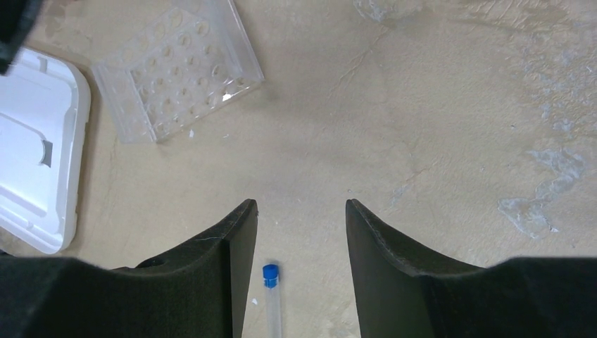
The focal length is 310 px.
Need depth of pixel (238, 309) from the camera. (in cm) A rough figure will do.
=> approx. 11 centimetres
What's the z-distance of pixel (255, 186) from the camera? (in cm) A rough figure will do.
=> approx. 27 centimetres
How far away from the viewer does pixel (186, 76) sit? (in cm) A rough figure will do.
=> approx. 27 centimetres
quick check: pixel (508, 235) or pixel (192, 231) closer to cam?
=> pixel (508, 235)
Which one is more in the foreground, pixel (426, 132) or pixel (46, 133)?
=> pixel (426, 132)
